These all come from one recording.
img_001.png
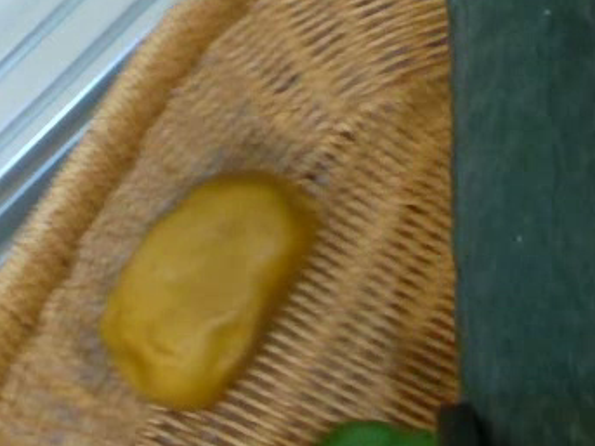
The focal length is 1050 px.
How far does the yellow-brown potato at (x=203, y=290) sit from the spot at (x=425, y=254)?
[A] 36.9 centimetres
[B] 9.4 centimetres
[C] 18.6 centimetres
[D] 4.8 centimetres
B
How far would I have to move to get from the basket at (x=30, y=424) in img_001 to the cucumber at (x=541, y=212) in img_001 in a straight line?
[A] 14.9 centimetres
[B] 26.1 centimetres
B
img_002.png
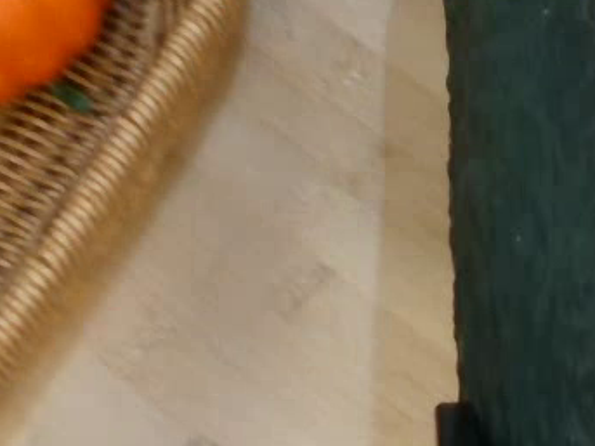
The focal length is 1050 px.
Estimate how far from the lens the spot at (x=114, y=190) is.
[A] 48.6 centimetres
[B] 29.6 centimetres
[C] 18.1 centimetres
B
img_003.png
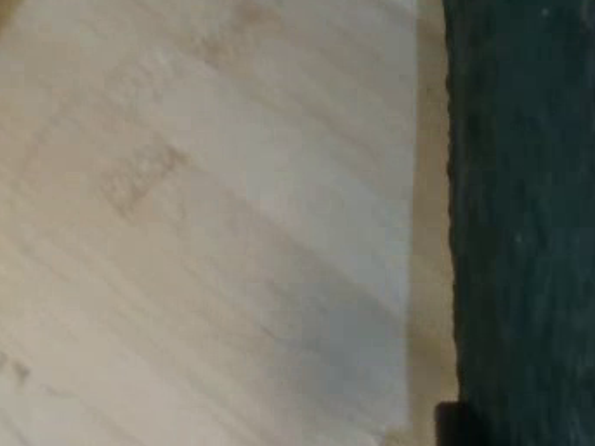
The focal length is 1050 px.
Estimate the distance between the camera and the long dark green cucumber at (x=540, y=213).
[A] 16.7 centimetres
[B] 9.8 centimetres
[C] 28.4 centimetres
A
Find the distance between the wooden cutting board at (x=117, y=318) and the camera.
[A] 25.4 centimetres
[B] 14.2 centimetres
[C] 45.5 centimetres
A
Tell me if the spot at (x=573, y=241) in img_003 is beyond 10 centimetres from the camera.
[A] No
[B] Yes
B
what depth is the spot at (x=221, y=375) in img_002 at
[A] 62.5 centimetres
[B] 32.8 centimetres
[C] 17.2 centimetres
B
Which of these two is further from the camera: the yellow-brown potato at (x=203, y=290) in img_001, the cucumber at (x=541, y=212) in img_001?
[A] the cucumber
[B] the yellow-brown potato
B
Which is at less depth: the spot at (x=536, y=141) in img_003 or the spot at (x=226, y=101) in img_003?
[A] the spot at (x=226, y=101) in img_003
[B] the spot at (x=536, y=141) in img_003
B
